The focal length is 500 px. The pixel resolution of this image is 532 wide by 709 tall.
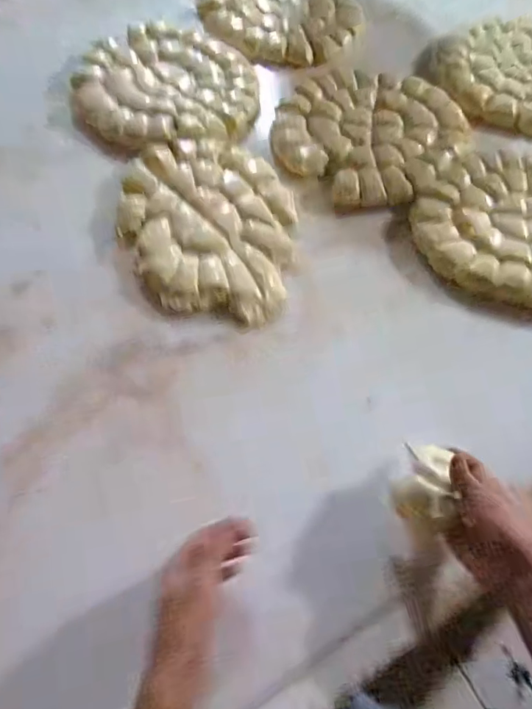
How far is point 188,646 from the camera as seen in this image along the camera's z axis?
0.38 meters

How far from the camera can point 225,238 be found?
0.65 metres

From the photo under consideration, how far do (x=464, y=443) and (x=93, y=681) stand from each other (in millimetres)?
479

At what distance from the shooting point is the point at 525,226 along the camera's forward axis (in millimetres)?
678

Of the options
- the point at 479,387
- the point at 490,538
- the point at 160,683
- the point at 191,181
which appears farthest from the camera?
the point at 191,181

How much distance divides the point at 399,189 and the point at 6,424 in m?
0.57

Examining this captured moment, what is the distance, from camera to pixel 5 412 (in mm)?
545

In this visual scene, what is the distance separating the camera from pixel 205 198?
2.207 feet

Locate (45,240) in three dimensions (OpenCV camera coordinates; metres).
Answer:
(-0.297, -0.154, 0.670)

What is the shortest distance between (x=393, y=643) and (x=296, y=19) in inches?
37.38

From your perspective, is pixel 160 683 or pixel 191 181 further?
pixel 191 181

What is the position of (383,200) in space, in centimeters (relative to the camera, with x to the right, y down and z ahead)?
(16.0, -21.0, 69.0)

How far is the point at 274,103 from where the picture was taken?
790 millimetres

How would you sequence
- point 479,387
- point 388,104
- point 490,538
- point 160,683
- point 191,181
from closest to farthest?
1. point 160,683
2. point 490,538
3. point 479,387
4. point 191,181
5. point 388,104

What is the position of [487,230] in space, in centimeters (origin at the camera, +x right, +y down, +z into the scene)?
(29.3, -16.5, 67.7)

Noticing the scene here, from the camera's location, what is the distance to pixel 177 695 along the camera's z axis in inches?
14.41

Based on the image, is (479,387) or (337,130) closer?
(479,387)

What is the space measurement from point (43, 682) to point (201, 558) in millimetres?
229

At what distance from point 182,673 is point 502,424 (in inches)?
17.31

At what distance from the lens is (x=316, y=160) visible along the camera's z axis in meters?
0.72

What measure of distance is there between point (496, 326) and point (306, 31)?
23.78 inches

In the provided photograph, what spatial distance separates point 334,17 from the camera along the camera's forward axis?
2.855 ft

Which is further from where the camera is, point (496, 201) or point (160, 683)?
point (496, 201)
